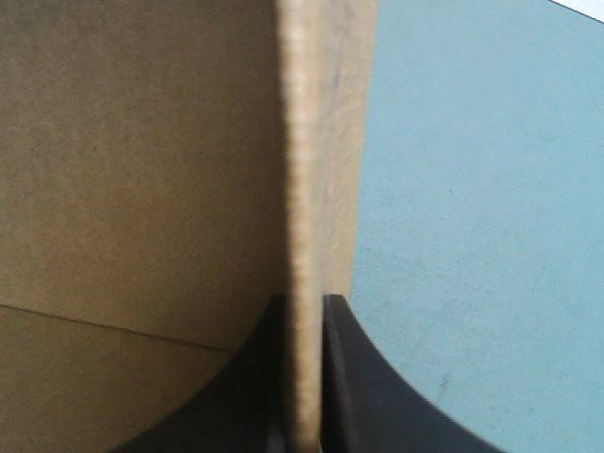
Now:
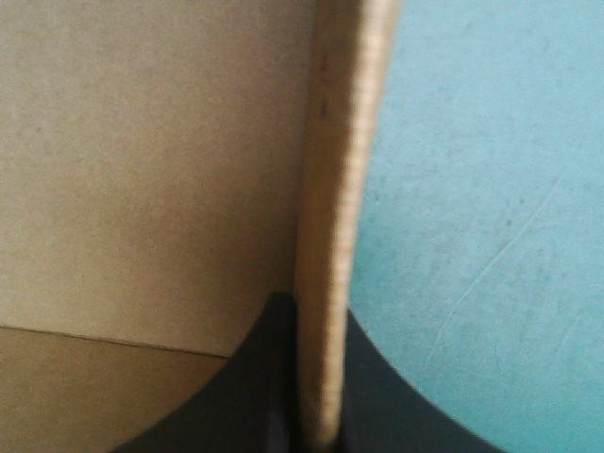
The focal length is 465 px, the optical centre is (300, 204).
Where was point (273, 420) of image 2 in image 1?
on the gripper
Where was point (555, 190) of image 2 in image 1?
[361, 252]
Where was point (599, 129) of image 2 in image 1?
[383, 224]
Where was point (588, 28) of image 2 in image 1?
[376, 177]
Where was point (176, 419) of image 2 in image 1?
on the gripper
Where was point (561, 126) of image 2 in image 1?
[363, 221]
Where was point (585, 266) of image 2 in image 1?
[377, 294]
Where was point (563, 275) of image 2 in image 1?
[366, 298]
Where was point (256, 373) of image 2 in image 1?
on the gripper
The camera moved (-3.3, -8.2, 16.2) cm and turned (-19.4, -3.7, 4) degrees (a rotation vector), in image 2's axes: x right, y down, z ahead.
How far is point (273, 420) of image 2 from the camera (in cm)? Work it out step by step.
In image 1: it moves with the camera, so can't triangulate
Depth by eye ≈ 6.8 cm
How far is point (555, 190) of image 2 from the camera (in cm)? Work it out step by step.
In image 1: (361, 252)
Lens distortion: small
Corrected for the turn = (361, 252) rotated by (19.4, 3.7, -4) degrees = (392, 86)
Parallax in x = 392 − 555 = -163 px
Pixels from centre = 392 − 300 = 92 px
Depth = (focal length × move right − pixels from centre × move ahead) ÷ parallax = (465 × (-3.3) − 92 × 16.2) ÷ (-163) = (-1534.5 − 1490.4) ÷ (-163) = -3024.9 ÷ (-163) = 18.6 cm
